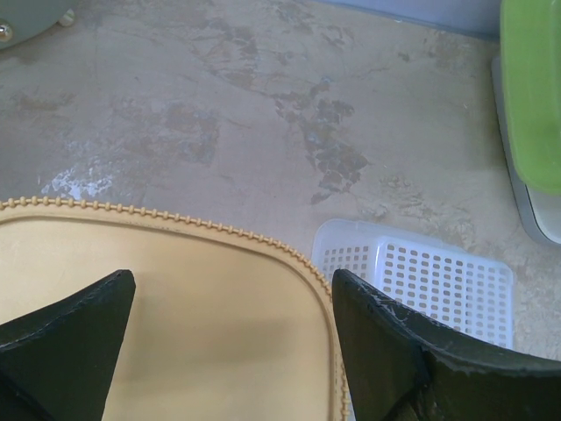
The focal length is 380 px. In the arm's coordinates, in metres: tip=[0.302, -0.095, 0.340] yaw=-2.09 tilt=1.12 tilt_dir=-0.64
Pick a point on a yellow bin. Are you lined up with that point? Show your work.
Yellow bin: at (227, 342)
Going straight down, the gripper lands at: (222, 281)
Error right in the image ≈ 0.003 m
Error up in the image ≈ -0.027 m
Image right, in the arm's axes = (cos(yaw), sin(yaw)) = (cos(-2.09), sin(-2.09)) = (-0.496, -0.868)
Image up, in the arm's axes = (-sin(yaw), cos(yaw)) = (0.868, -0.496)
Move = error right × image right + error up × image up = 0.003 × (-0.496, -0.868) + (-0.027) × (0.868, -0.496) = (-0.025, 0.011) m
New position = tip + move = (0.302, -0.095) + (-0.025, 0.011) = (0.277, -0.084) m
Length of the move = √((-0.025)² + 0.011²) = 0.027 m
Lined up (within 0.02 m)? 0.027 ≥ 0.02, so no
